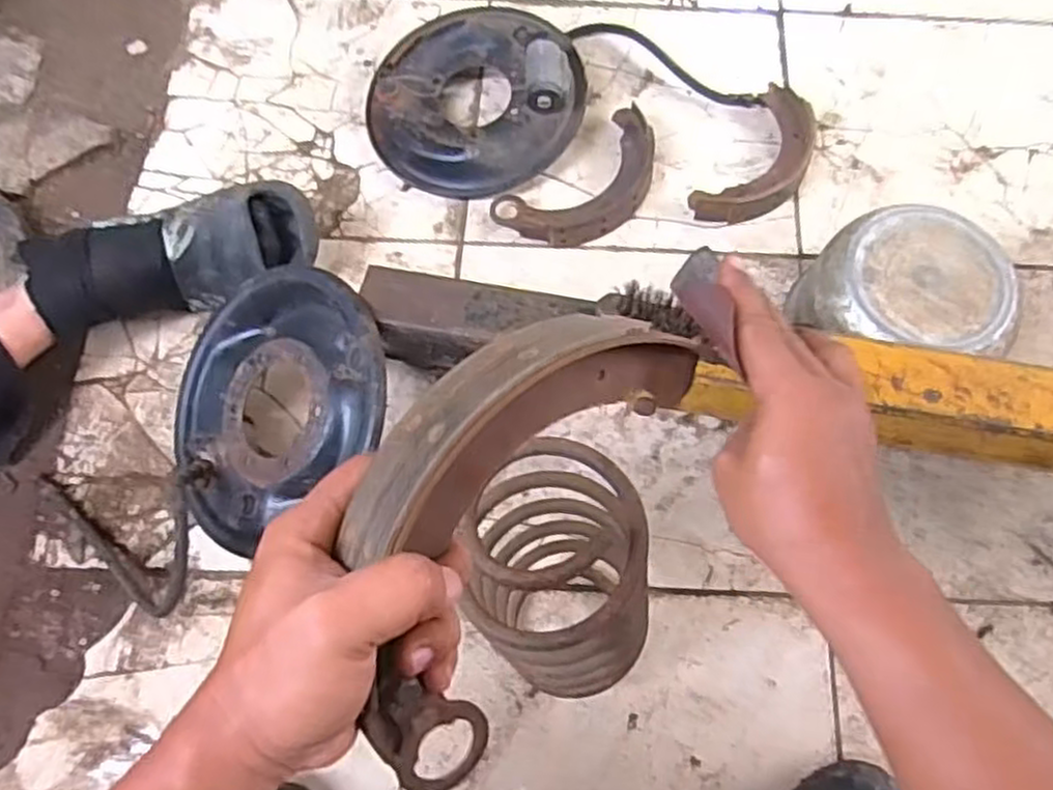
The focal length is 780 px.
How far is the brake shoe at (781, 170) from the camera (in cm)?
95.2
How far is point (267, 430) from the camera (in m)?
0.725
